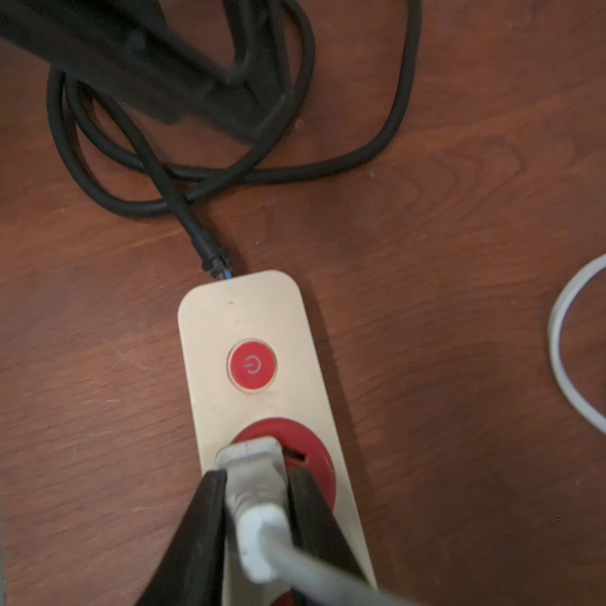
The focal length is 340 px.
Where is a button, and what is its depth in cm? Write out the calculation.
Location: (252, 364)
Endpoints: (228, 365), (275, 365)
Size in the image = 275 - 228 = 47 px
Real size ~ 1.6 cm
Depth = focal length * real size / size in the image = 340 * 1.6 / 47 = 11.6 cm
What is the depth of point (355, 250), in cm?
15.8
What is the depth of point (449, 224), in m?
0.162
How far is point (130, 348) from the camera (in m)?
0.146
